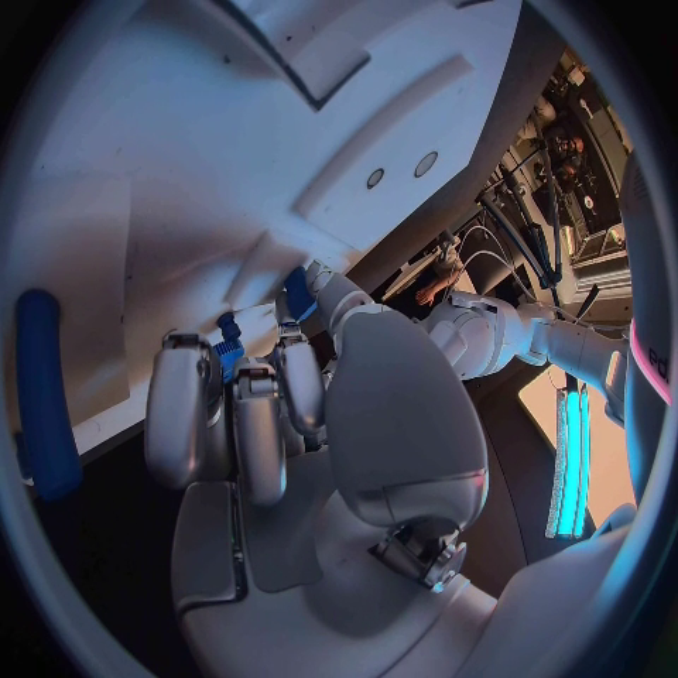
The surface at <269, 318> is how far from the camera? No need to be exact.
roughly 8 in
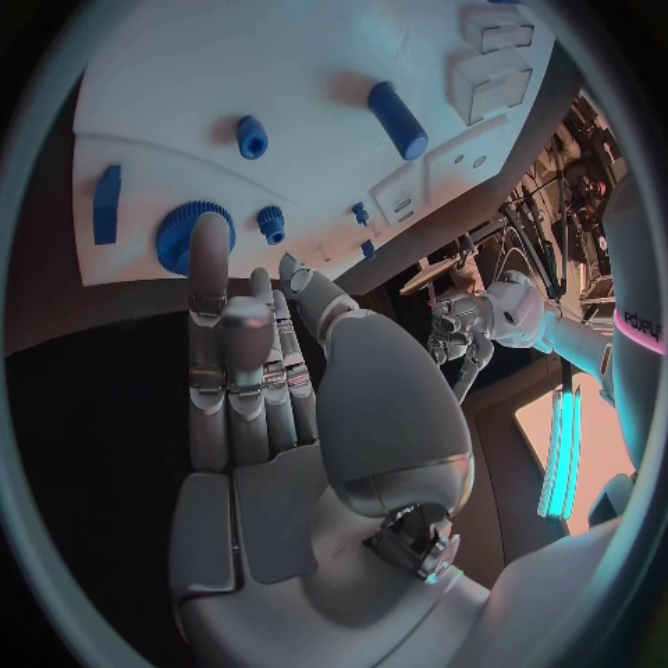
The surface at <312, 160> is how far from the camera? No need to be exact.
roughly 4 in
